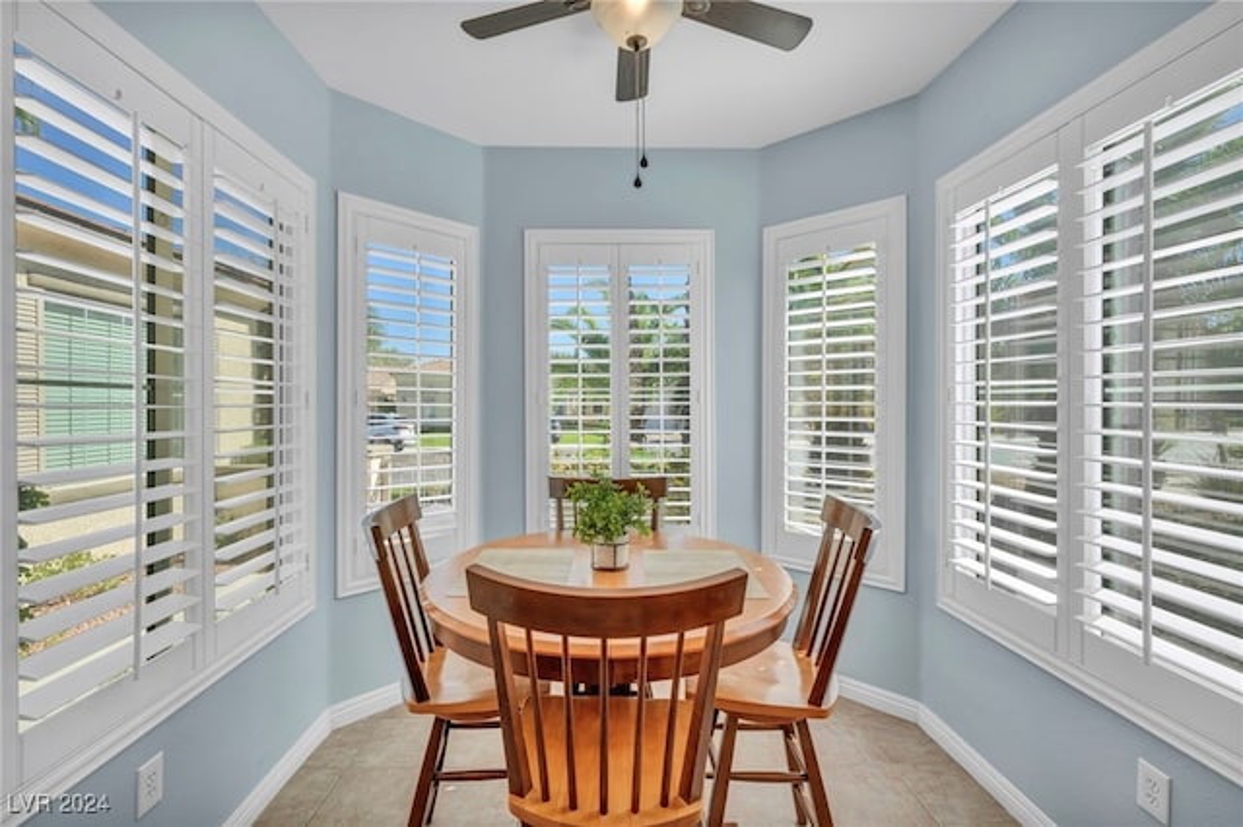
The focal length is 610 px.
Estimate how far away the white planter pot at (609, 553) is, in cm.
200.6
